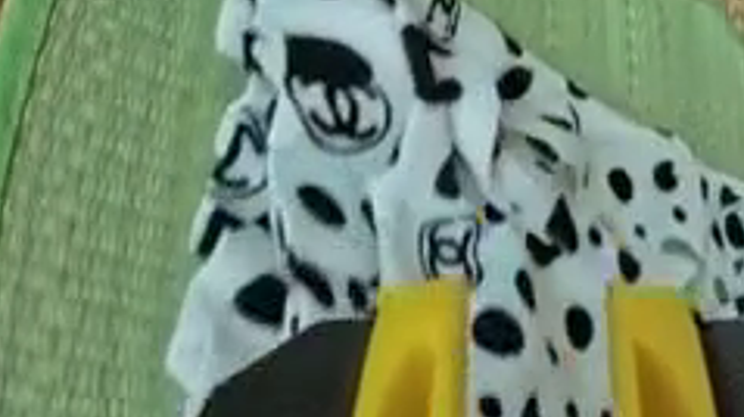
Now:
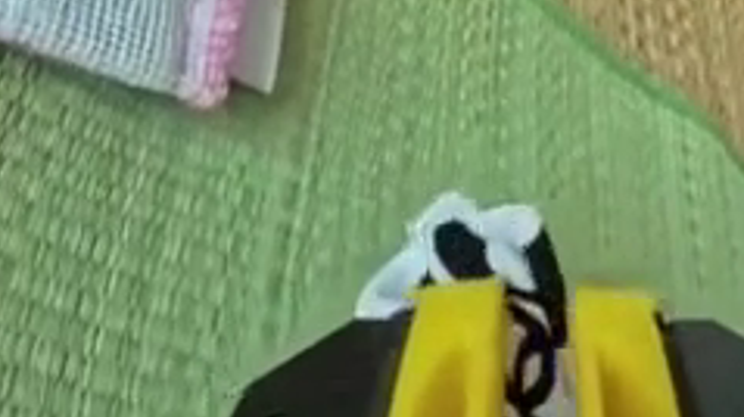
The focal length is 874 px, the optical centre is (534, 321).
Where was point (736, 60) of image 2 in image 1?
out of view
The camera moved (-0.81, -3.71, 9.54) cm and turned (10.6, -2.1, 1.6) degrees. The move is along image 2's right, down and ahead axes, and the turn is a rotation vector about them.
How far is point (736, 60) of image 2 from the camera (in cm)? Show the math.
Match in image 1: out of view, so can't triangulate
Estimated depth: about 60.2 cm
